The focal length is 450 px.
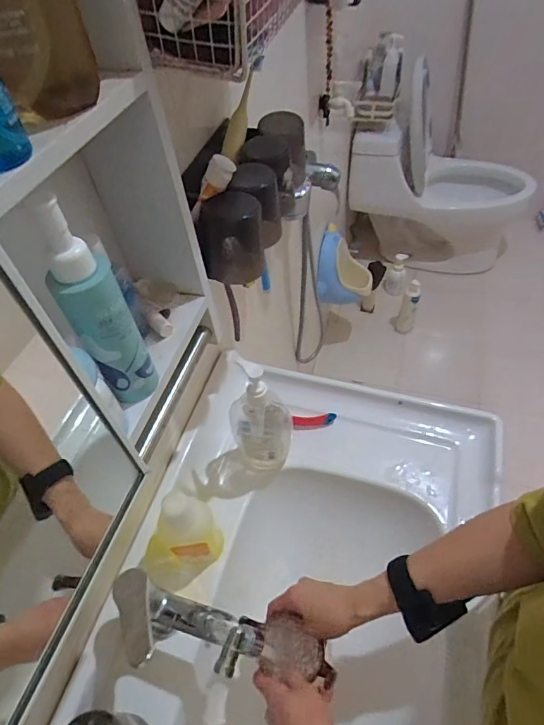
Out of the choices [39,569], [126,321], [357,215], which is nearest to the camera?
[126,321]

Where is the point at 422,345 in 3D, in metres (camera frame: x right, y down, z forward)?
(0.614, -0.068, 1.841)

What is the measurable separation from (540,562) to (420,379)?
141.8cm

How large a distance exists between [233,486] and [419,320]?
4.607 ft

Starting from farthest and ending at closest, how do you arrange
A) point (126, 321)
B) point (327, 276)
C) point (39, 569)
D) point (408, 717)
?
1. point (327, 276)
2. point (39, 569)
3. point (408, 717)
4. point (126, 321)

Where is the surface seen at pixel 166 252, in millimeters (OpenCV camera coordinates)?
(-104, -109, 448)

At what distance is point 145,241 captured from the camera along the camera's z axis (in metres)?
0.441

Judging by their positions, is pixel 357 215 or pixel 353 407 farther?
pixel 357 215

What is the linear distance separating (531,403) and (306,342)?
89.7 cm

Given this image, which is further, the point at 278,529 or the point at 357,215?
the point at 357,215

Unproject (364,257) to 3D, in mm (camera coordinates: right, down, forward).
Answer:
(416, -473, 2030)

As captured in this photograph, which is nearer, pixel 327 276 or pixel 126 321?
pixel 126 321

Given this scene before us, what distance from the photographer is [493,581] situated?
439mm

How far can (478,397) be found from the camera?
1700mm

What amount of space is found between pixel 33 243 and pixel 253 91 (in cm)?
106.5

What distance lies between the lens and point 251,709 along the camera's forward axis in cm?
61.1

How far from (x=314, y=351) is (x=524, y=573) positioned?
1064 millimetres

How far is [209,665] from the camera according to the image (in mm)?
561

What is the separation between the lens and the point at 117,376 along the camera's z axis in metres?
0.367

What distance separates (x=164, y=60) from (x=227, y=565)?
1.980 feet

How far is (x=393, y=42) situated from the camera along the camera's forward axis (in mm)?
1526

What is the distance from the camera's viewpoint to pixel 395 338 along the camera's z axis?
5.928ft

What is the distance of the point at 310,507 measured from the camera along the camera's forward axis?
69.0 centimetres
